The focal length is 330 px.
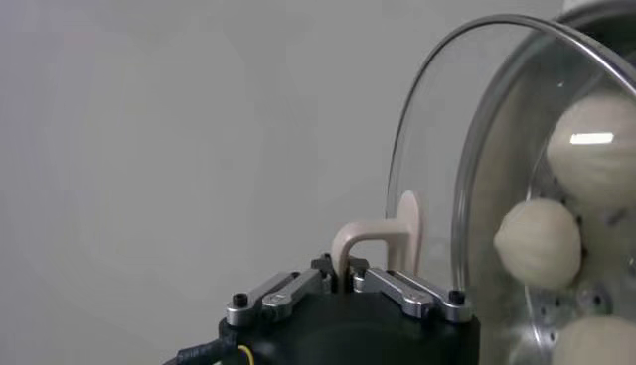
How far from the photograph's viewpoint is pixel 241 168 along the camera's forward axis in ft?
1.733

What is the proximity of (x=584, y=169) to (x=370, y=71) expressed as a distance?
358 millimetres

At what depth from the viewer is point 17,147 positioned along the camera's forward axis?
0.518 metres

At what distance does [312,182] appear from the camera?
1.757 feet

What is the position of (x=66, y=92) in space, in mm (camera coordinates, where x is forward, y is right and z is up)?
(512, -405, 147)

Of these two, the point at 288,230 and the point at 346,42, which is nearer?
the point at 346,42

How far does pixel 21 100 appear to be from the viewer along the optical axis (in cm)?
51.3

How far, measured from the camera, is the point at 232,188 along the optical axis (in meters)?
0.531

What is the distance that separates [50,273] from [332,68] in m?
0.567

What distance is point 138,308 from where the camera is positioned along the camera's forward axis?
552 mm

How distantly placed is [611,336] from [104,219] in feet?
2.074

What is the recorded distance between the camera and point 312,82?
1.681 ft

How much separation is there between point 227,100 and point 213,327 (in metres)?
0.382

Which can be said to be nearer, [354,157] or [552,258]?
[552,258]

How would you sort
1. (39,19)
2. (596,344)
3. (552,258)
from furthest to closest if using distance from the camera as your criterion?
1. (39,19)
2. (552,258)
3. (596,344)

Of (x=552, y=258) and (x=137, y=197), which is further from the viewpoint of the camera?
(x=137, y=197)

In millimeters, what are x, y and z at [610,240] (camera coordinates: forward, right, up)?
(233, 209, -40)

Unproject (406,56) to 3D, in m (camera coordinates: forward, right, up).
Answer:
(0.499, 0.132, 0.199)

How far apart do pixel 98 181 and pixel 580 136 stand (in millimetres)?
618

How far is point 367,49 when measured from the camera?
0.502 meters

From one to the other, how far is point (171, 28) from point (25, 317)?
1.742 ft

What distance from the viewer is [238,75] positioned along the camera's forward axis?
515mm

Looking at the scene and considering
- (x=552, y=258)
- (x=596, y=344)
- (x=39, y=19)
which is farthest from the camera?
(x=39, y=19)
